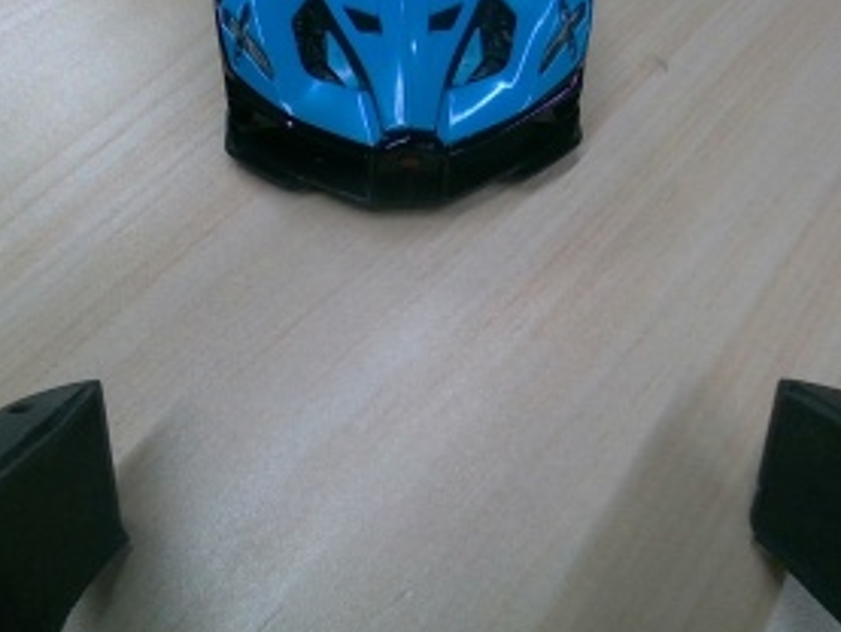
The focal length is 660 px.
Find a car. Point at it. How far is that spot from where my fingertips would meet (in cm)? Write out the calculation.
Where the fingertips would meet: at (423, 405), depth ~ 11.4 cm
Car: at (402, 95), depth ~ 11.0 cm
Forward = object depth - fingertip depth = 11.0 - 11.4 = -0.4 cm
Right of the fingertips ~ -0.4 cm
Down from the fingertips ~ -5.2 cm
Straight-line distance = sqrt(forward**2 + right**2 + down**2) = sqrt((-0.4)**2 + (-0.4)**2 + (-5.2)**2) = 5.2 cm
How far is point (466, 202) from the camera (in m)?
0.124
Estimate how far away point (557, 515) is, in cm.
9.8
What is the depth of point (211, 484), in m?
0.100
